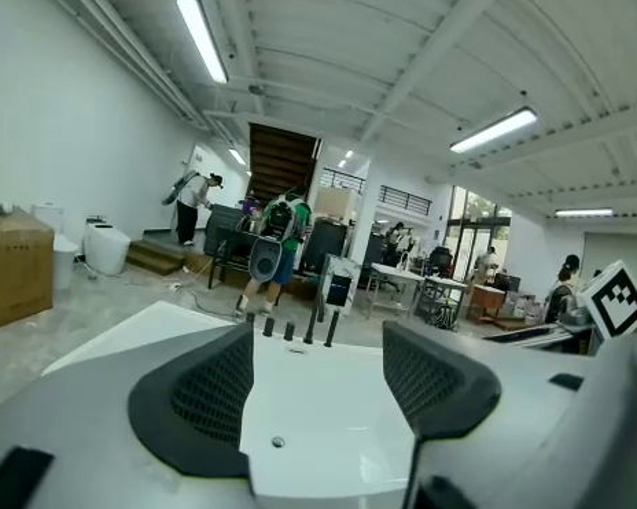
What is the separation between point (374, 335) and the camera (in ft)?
8.48

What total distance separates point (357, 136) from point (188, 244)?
142.97 inches

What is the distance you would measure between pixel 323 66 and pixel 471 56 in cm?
151.5

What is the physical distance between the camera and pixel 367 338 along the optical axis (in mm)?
2460

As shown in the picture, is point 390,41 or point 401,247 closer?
point 390,41

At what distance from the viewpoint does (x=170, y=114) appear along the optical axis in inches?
103.44

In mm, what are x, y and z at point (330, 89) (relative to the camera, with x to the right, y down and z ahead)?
(149, -2095, 2148)

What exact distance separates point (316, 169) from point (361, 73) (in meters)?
1.90

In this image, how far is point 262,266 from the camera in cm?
209.8

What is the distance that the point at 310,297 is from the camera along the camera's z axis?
332.2 cm

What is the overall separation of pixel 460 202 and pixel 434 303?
132.29 inches

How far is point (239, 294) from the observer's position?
9.305ft

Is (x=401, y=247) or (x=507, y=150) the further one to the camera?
(x=401, y=247)

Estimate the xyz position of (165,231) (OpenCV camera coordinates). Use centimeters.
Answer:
(-318.4, -40.9, 372.3)

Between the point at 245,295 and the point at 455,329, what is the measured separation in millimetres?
3365

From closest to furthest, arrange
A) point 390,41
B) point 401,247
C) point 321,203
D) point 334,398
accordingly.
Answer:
point 334,398
point 390,41
point 401,247
point 321,203

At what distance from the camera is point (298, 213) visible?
207.2cm

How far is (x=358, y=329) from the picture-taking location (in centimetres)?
266.5

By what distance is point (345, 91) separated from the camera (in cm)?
210.5

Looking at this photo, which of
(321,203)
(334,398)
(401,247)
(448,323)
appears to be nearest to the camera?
(334,398)

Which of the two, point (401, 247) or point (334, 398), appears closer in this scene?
point (334, 398)

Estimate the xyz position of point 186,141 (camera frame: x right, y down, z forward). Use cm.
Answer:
(-272.9, -222.5, 340.8)

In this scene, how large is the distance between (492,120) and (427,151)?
140.4 cm
